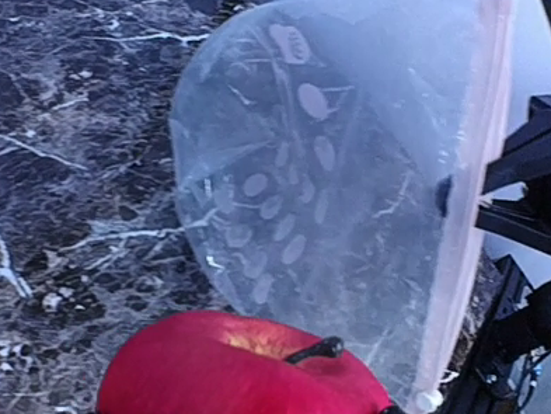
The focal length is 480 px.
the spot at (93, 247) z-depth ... 37.6 cm
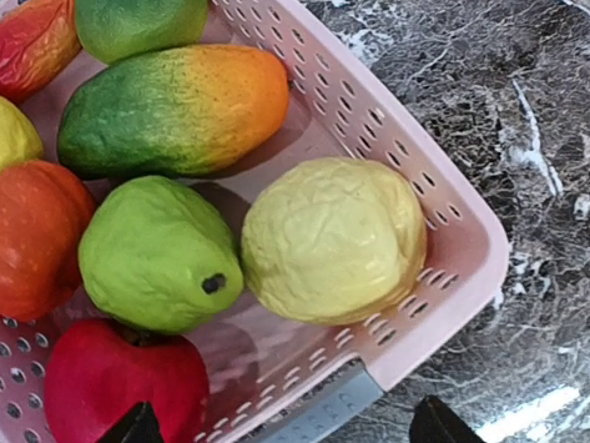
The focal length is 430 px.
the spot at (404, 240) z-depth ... 15.7 cm
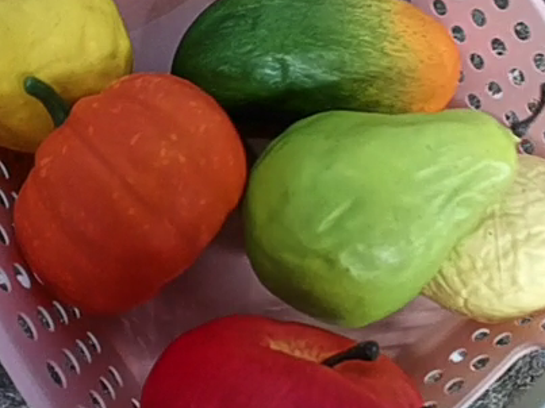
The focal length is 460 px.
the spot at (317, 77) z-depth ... 15.2 cm
